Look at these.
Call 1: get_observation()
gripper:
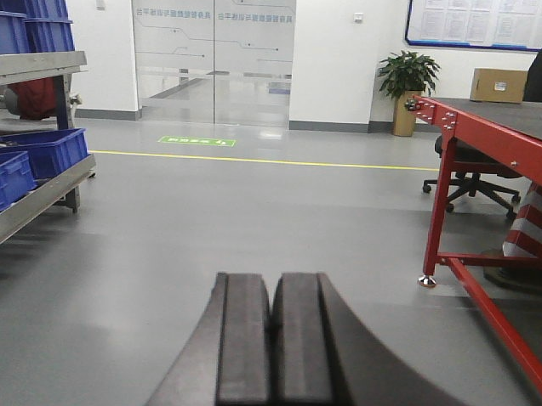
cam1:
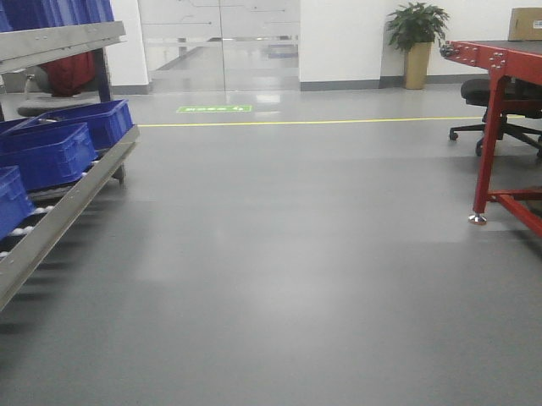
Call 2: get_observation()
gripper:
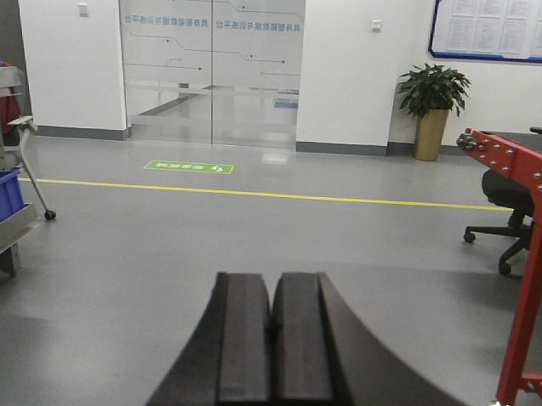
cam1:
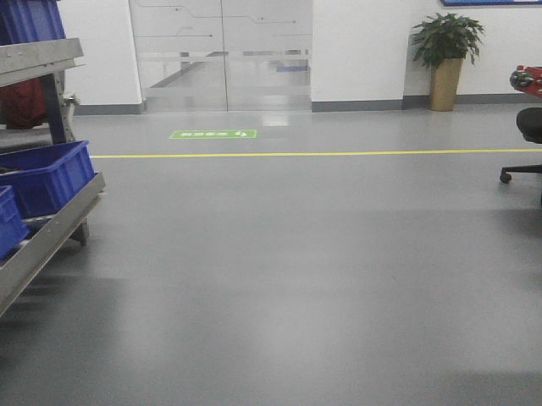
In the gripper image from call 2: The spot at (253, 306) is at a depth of 0.1 m.
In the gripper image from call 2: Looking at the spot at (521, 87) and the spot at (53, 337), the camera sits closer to the spot at (53, 337).
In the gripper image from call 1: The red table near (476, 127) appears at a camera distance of 1.5 m.
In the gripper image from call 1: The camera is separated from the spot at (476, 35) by 4.7 m.
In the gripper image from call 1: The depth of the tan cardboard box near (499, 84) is 1.9 m.
